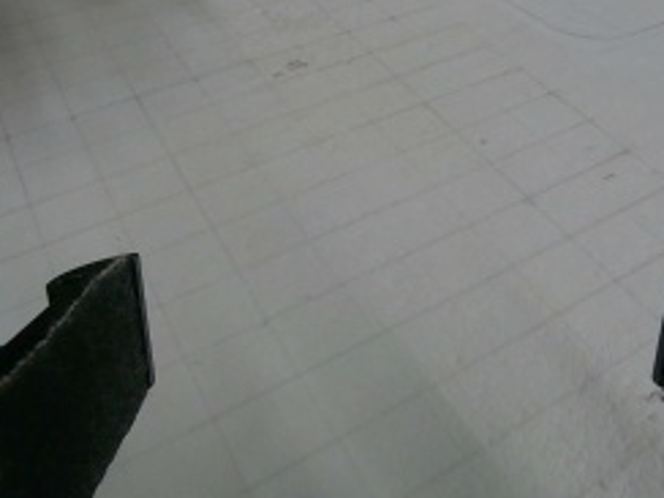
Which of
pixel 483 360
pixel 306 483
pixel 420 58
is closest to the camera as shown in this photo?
pixel 306 483

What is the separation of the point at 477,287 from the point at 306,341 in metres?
0.052

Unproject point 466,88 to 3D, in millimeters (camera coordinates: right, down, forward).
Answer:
(53, -63, 232)

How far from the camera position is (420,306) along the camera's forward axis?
166mm

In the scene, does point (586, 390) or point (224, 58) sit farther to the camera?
point (224, 58)

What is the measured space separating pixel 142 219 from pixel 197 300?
0.038 m

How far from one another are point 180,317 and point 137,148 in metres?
0.077

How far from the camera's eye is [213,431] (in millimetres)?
143

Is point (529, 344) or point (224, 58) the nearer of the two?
point (529, 344)

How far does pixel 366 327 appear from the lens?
0.162m

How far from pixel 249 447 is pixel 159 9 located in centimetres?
21.4

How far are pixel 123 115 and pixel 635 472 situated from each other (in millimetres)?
200

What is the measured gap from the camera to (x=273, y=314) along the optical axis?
165mm

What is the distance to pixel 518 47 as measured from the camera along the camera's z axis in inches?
9.89

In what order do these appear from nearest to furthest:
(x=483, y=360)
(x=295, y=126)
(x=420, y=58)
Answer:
(x=483, y=360), (x=295, y=126), (x=420, y=58)

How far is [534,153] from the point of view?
0.208 meters

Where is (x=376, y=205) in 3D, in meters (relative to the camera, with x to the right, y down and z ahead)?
(0.015, -0.014, 0.192)

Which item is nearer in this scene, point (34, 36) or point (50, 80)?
point (50, 80)

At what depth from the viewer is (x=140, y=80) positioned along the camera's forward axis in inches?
9.35

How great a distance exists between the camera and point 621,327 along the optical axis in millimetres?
162

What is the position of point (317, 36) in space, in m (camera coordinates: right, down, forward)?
(-0.006, -0.092, 0.258)

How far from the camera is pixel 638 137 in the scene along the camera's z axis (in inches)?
8.41

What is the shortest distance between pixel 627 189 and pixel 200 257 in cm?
14.1
